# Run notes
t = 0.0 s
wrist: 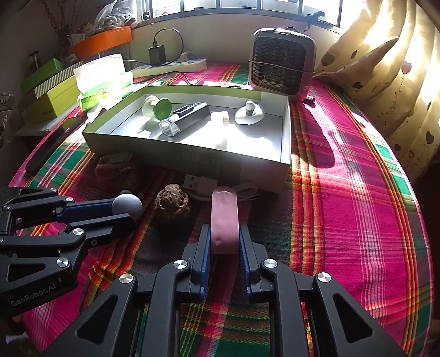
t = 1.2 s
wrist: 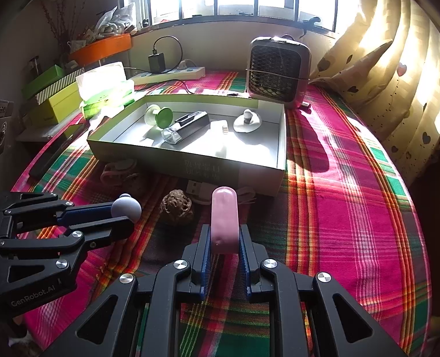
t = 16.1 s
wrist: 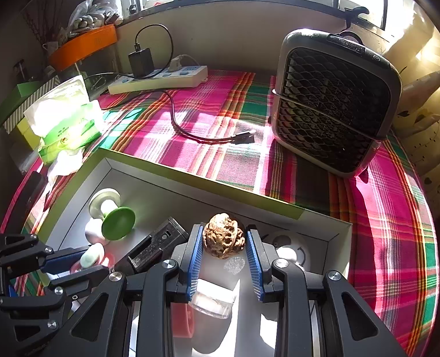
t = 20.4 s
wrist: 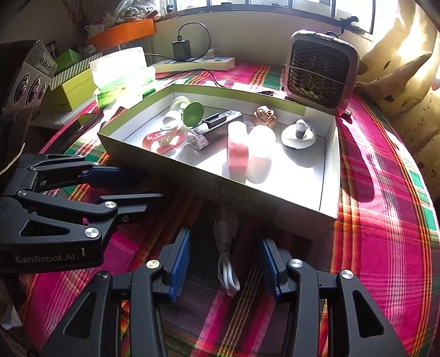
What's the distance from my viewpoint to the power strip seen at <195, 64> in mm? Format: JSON {"result_mm": 408}
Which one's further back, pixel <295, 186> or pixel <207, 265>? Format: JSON {"result": "pixel <295, 186>"}
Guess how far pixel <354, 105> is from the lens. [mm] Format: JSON {"result_mm": 297}
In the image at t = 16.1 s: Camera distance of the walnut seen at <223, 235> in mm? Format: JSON {"result_mm": 104}
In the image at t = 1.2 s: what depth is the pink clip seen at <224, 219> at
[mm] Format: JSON {"result_mm": 111}
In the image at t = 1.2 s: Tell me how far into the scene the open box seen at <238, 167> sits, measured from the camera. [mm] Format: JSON {"result_mm": 145}
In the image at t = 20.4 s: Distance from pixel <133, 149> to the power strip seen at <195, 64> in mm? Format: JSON {"result_mm": 390}
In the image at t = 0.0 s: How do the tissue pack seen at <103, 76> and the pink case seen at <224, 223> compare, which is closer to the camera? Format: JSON {"result": "pink case"}
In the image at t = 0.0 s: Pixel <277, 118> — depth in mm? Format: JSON {"result_mm": 233}
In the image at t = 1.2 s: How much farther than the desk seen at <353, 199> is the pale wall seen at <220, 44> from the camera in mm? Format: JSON {"result_mm": 344}
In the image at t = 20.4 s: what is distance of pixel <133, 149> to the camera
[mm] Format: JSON {"result_mm": 141}
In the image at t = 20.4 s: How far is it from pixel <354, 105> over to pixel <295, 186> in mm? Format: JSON {"result_mm": 340}
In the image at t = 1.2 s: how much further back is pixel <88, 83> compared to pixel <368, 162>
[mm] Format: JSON {"result_mm": 81}
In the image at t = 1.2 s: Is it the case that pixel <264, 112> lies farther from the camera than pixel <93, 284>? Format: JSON {"result": true}
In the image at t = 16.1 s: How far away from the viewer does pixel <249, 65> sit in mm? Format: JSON {"result_mm": 394}
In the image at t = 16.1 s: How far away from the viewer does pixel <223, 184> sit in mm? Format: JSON {"result_mm": 119}
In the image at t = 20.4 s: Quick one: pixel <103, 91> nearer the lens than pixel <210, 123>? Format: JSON {"result": false}
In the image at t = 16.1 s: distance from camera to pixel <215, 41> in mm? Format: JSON {"result_mm": 368}
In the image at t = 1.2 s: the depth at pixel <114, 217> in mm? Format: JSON {"result_mm": 122}
